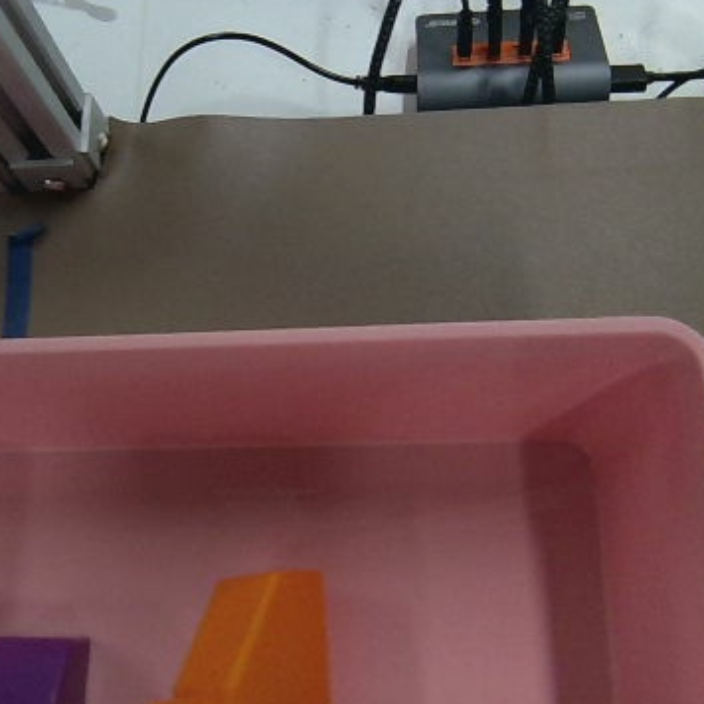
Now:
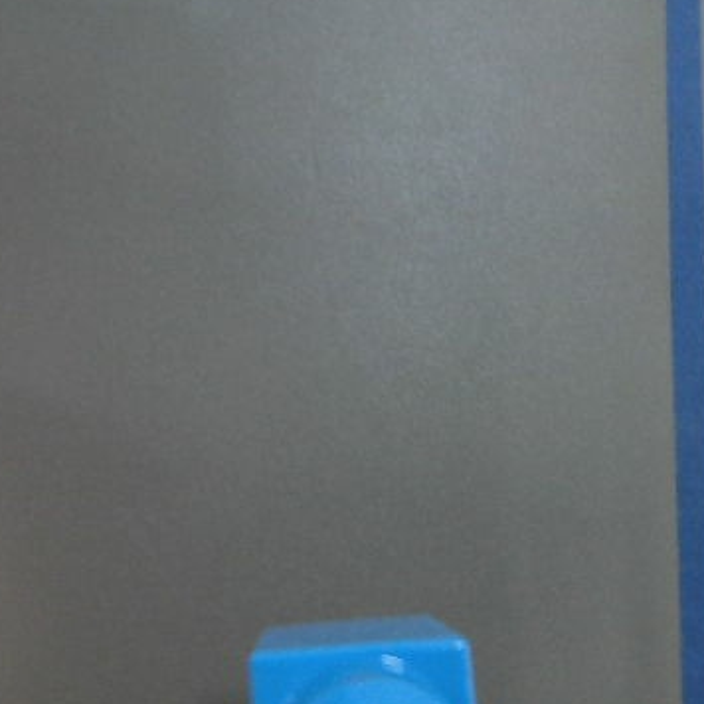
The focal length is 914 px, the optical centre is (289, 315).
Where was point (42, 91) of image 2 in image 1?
[597, 237]
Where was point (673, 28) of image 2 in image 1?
out of view
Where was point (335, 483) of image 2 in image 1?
out of view
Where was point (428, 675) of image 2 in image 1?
out of view
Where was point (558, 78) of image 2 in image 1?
out of view
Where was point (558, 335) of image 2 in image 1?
out of view
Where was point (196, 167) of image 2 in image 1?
out of view
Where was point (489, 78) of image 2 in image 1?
out of view
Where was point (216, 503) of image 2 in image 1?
out of view
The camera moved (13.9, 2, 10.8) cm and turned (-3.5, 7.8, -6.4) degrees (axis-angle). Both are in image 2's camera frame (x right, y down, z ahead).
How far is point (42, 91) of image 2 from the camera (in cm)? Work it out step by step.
Match in image 1: (597, 237)
Lens distortion: small
With the camera's turn undone = (597, 237) rotated by (3.5, -7.8, 6.4) degrees = (475, 211)
Disparity in x = 475 - 42 = 433 px
Pixels from centre = 475 - 289 = 186 px
Depth = (focal length * move right - pixels from centre * move ahead) / disparity = (914 * 13.9 - 186 * 10.8) / 433 = (12704.6 - 2008.8) / 433 = 10695.8 / 433 = 24.7 cm
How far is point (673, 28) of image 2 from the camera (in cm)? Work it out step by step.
Match in image 1: out of view, so can't triangulate
Depth: about 26.3 cm
